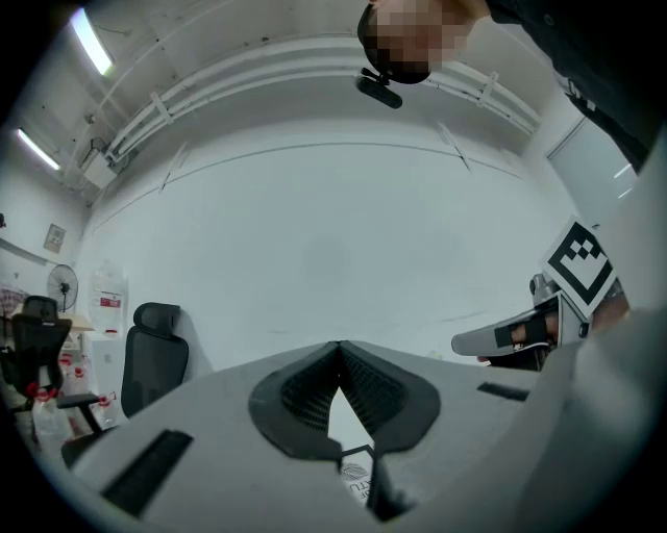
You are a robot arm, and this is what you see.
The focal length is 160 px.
Operator: What's the depth of the spot at pixel (339, 137) in this frame (centimetres)? No need to be exact. Leave out the unit.
Robot: 93
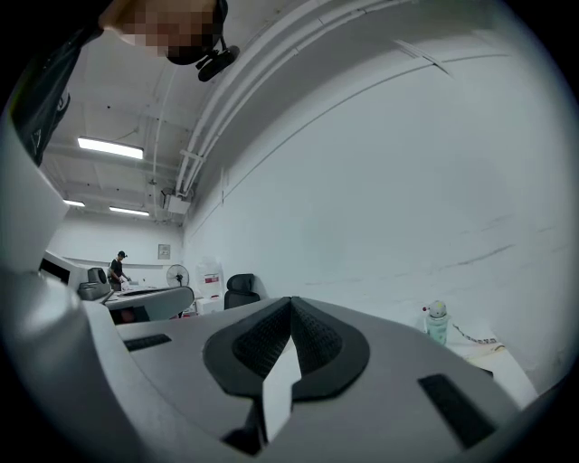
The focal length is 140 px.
Operator: What's the depth of the spot at pixel (194, 174) in this frame (centimetres)? No need to be exact. Leave out the unit.
Robot: 206
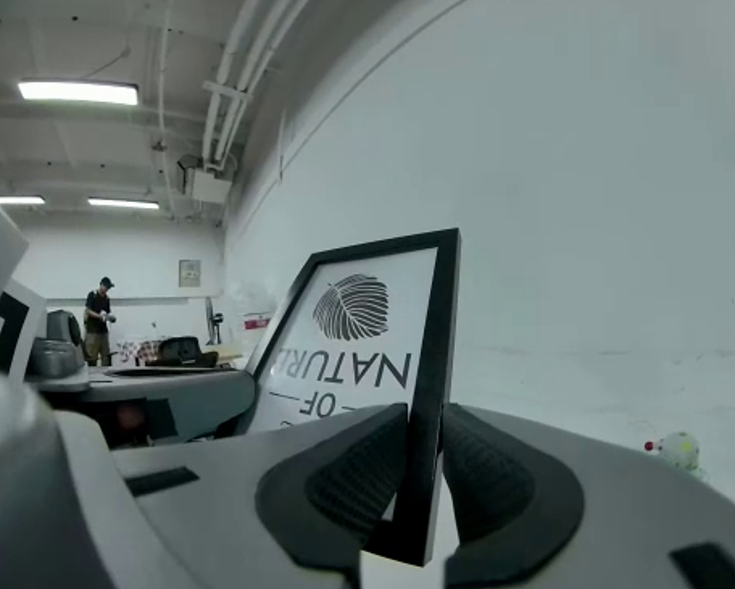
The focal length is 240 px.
Operator: What's the depth of the spot at pixel (427, 296) in this frame (centimetres)? No need to be exact. Leave out the unit.
Robot: 14
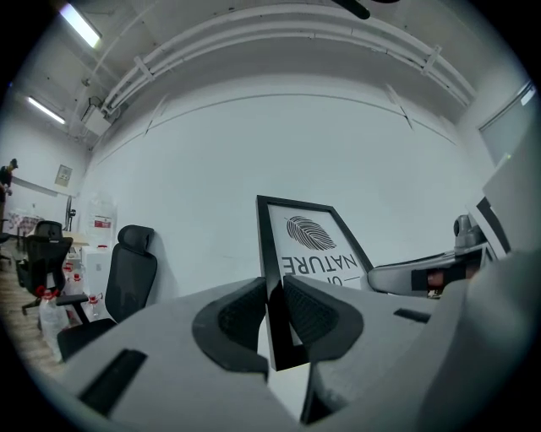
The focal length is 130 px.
Operator: What's the depth of the spot at pixel (229, 163) in this frame (centimetres)? No need to be exact. Leave out the unit.
Robot: 68
